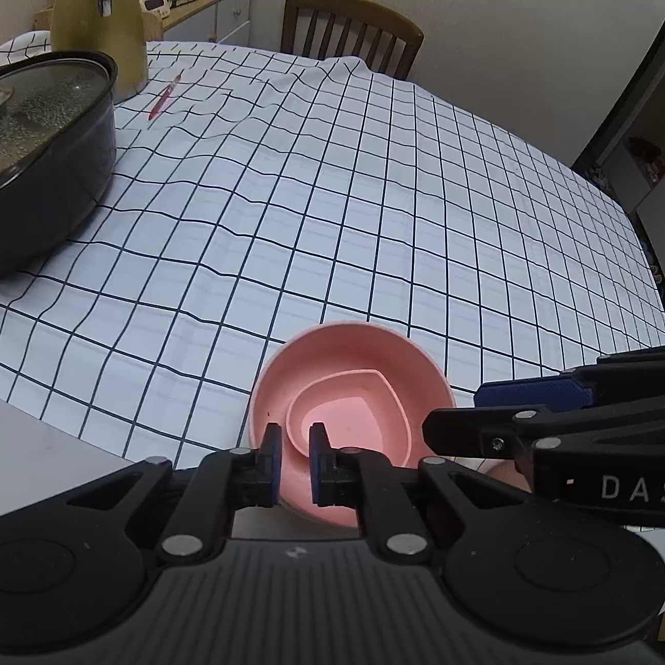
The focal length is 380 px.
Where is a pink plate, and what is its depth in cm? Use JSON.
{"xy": [357, 405], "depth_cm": 23.1}
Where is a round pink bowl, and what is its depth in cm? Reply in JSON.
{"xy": [326, 349], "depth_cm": 21.9}
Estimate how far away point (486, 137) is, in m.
0.524
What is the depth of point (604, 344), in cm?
36.6
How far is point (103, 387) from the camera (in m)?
0.262
